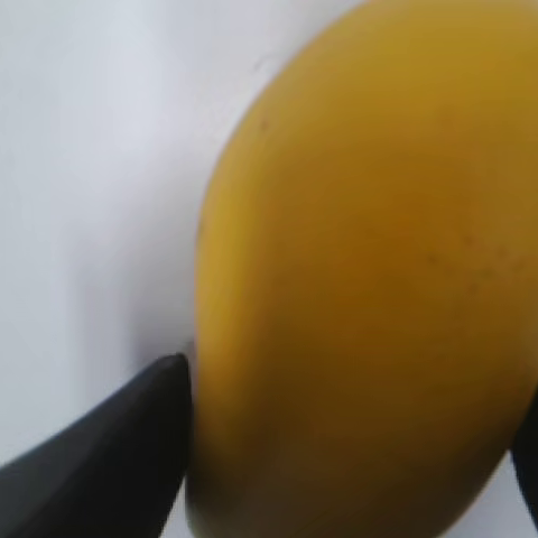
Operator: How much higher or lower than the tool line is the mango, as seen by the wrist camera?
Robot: Up: 4.8cm.
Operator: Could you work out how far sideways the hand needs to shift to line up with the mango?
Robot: Right: 0.7cm.
